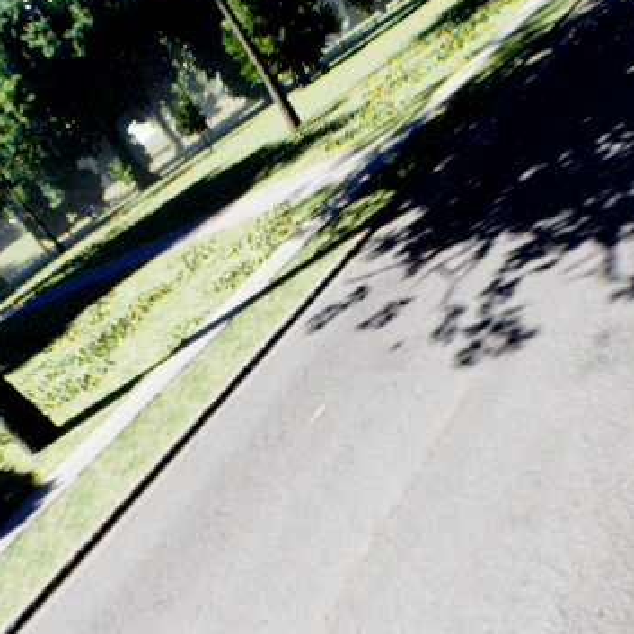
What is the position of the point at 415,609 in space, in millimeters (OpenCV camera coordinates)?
(711, 2112, 3945)

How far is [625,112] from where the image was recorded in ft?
30.9

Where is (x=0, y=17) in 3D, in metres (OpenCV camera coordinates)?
(-35.20, -32.95, 67.38)

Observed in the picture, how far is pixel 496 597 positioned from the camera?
12.1 feet

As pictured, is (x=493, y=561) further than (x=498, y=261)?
No

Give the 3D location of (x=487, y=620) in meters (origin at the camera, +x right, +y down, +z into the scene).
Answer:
(1.12, 2.00, 3.60)

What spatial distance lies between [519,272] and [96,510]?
655 centimetres

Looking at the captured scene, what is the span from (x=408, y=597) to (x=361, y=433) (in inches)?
87.2

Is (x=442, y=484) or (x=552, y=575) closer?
(x=552, y=575)

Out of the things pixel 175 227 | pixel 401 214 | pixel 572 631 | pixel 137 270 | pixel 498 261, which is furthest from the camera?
pixel 175 227

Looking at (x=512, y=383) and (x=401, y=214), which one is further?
(x=401, y=214)

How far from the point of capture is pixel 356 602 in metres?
4.28

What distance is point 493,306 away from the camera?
268 inches

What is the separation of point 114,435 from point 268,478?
185 inches

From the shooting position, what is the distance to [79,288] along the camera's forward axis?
1253 inches

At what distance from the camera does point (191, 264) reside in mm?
19296

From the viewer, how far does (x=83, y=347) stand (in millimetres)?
18238

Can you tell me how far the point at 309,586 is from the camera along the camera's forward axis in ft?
15.4

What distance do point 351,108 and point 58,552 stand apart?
2504 centimetres

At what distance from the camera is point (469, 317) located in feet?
22.7

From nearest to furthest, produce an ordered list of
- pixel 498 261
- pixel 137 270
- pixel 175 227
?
pixel 498 261
pixel 137 270
pixel 175 227

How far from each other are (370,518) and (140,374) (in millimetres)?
8630

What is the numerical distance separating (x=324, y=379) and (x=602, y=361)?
3.55 meters
